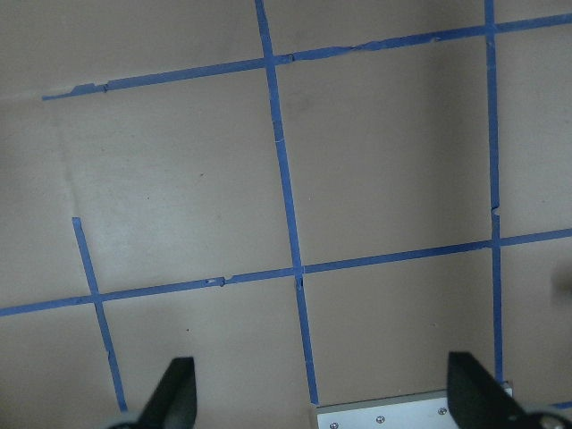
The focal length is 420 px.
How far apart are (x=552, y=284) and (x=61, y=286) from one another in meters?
0.597

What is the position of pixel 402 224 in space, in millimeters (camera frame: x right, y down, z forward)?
(134, 12, 487)

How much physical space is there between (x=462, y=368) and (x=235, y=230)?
1.228 feet

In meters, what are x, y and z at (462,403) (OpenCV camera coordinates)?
(0.056, 0.060, 0.132)

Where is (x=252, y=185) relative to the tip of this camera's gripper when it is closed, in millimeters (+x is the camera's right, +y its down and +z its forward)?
(-52, -91, 314)

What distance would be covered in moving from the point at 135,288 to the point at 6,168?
19.7 centimetres

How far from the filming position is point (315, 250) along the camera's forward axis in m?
0.493

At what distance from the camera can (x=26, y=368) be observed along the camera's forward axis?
0.523 meters

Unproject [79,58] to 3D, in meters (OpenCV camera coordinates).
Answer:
(-0.222, -0.166, 0.441)

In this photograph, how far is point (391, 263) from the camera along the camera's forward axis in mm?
498

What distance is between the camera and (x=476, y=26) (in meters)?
0.439

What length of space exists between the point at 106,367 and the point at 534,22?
637 mm

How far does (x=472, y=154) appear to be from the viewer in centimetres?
47.0

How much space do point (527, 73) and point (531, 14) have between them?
0.197 feet

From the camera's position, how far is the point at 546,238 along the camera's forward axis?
493 millimetres

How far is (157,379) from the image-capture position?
20.84 inches

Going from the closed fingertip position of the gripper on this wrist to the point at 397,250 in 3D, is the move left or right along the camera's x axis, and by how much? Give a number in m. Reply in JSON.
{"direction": "right", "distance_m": 0.118}

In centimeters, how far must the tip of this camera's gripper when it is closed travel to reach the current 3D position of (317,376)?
40.2

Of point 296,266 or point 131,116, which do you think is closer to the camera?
point 131,116

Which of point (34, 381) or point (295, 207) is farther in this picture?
point (34, 381)

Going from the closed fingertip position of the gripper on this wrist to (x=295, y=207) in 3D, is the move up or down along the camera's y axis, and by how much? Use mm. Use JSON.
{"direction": "up", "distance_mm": 65}

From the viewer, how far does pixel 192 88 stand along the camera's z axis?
1.474 feet

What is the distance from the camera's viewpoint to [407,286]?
0.505m

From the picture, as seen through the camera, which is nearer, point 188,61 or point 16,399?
point 188,61

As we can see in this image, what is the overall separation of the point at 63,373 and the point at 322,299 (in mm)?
342
